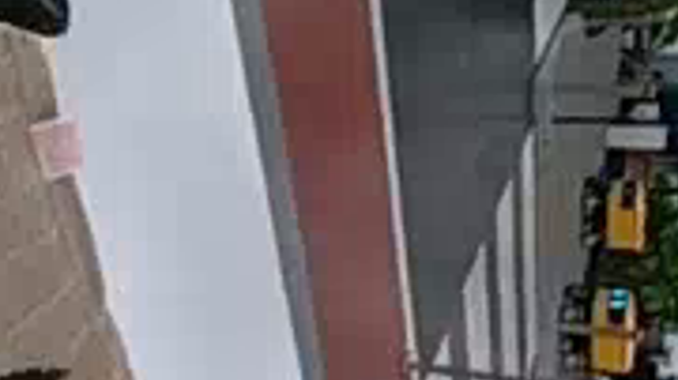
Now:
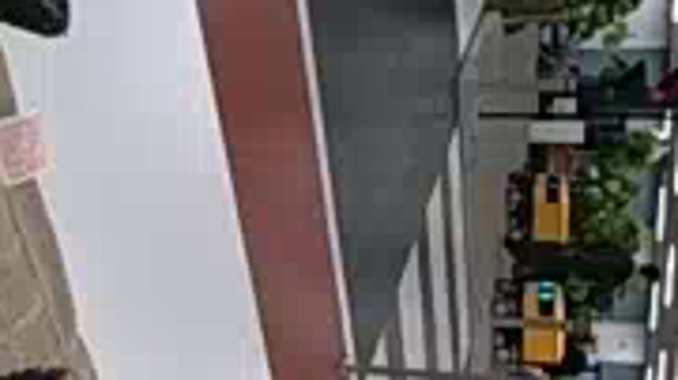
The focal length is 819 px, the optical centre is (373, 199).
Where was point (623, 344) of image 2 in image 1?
out of view
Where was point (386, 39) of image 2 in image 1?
[459, 40]
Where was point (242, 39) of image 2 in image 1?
[314, 39]
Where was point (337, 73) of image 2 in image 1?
[408, 73]
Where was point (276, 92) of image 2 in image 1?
[346, 91]
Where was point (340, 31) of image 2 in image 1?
[413, 32]
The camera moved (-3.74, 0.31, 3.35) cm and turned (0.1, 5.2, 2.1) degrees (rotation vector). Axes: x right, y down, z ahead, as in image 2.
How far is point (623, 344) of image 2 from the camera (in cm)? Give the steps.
Match in image 1: out of view, so can't triangulate
Depth by eye ≈ 1489.4 cm
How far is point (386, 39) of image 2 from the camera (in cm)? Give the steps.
Match in image 1: (459, 40)
Lens distortion: small
Corrected for the turn = (459, 40) rotated by (-0.1, -5.2, -2.1) degrees = (379, 41)
Disparity in x = 379 − 386 = -7 px, too small to triangulate
Depth by eye ≈ 442.0 cm
